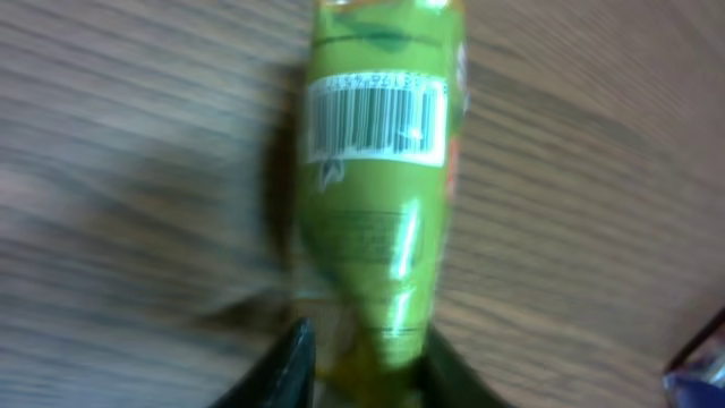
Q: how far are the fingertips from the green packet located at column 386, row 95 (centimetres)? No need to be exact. About 6 cm.
